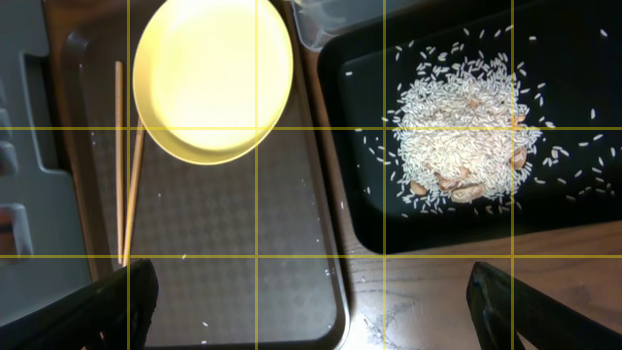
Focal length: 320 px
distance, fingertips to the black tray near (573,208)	10.5 in.
